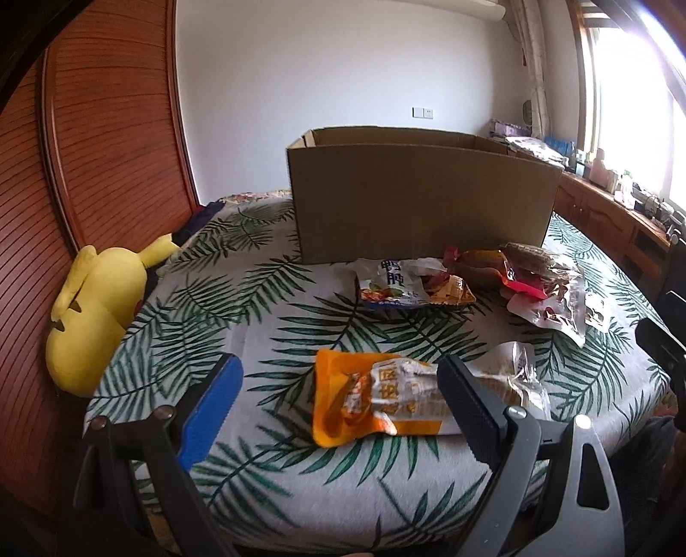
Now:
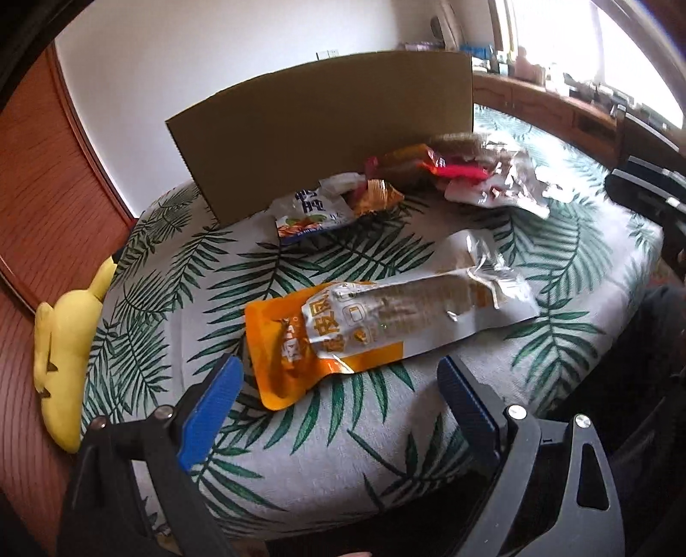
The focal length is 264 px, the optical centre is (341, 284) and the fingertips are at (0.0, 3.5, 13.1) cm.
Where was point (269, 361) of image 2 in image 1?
[328, 405]
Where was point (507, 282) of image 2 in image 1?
[534, 394]
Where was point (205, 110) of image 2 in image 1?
[325, 153]
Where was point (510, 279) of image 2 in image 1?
[537, 392]
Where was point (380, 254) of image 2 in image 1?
[440, 341]
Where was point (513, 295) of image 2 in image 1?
[535, 405]
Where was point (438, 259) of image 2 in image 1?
[487, 361]
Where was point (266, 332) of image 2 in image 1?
[333, 380]
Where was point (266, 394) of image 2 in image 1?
[319, 432]
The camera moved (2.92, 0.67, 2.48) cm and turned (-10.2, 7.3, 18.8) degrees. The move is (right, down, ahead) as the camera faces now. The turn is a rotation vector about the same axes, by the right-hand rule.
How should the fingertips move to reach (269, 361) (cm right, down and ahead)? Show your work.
Match in image 1: (328, 405)
Lens distortion: too large to triangulate
Depth ≈ 12.2 cm
Right of the camera ≈ -3.5 cm
Down from the camera ≈ 3.8 cm
Offset = (right, down, depth) - fingertips = (-3.5, 3.8, 12.2) - (0.0, 3.5, 13.1) = (-3.5, 0.3, -0.9) cm
Is that point where the fingertips would close? maybe
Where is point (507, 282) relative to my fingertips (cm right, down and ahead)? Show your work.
Match in image 1: (534, 394)
Lens distortion: too large to triangulate
Depth ≈ 12.1 cm
Right of the camera ≈ 8.9 cm
Down from the camera ≈ -0.1 cm
Offset = (right, down, depth) - fingertips = (8.9, -0.1, 12.1) - (0.0, 3.5, 13.1) = (8.9, -3.6, -1.0) cm
Is that point where the fingertips would close? no
